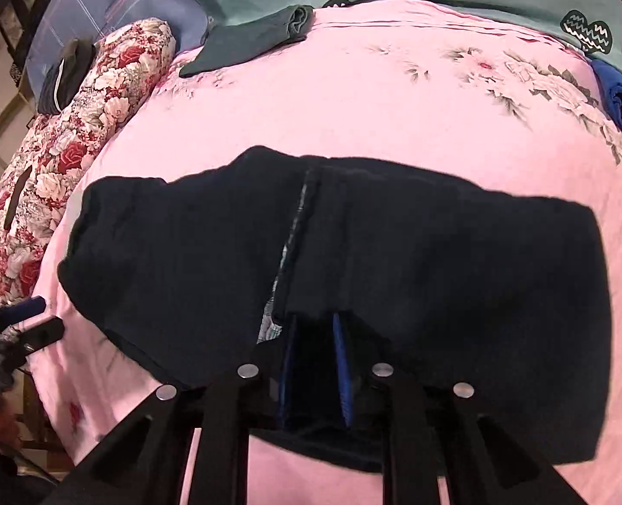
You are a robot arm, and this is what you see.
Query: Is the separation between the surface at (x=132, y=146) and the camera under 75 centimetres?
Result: Yes
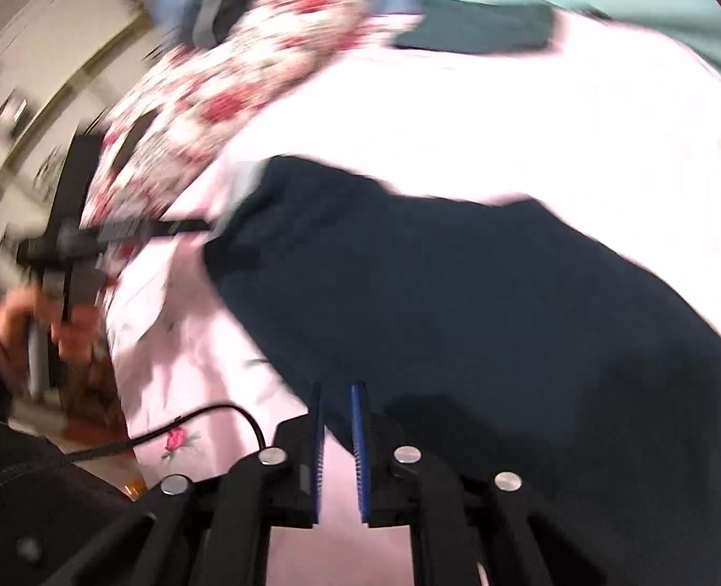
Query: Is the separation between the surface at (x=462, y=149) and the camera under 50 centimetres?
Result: Yes
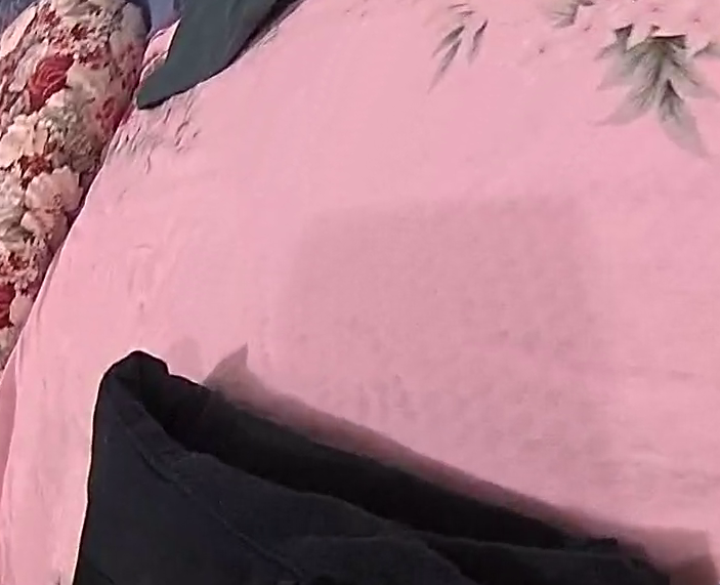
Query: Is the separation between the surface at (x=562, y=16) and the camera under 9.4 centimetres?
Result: No
